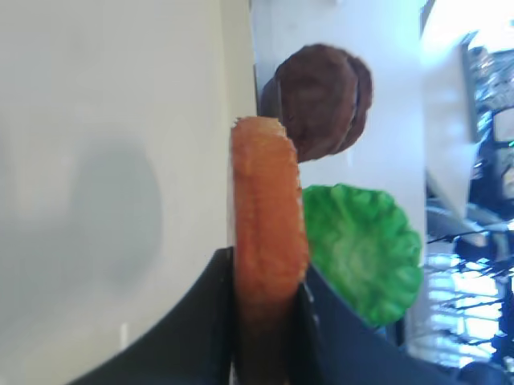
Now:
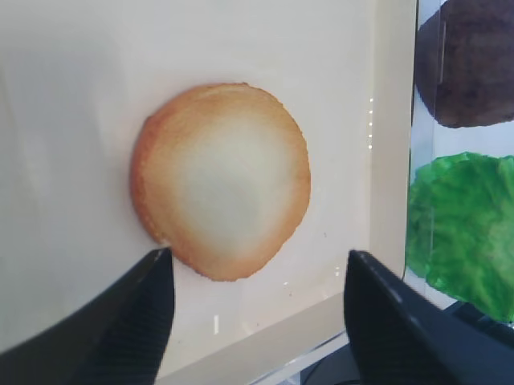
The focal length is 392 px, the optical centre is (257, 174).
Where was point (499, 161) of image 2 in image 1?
[330, 188]
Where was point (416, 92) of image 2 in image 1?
hidden
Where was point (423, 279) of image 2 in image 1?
hidden
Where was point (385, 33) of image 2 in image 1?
[233, 88]
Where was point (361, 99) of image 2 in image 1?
[217, 140]
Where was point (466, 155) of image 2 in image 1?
[311, 187]
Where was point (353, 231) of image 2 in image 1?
hidden
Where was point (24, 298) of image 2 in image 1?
out of view
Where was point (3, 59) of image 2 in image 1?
out of view
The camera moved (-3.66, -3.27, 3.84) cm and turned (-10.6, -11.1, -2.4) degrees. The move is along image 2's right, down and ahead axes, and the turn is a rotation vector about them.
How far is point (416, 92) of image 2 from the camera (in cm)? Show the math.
Match in image 1: hidden, so can't triangulate
Estimated depth ≈ 25.7 cm
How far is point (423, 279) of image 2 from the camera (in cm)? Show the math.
Match in image 1: hidden, so can't triangulate
Estimated depth ≈ 31.8 cm
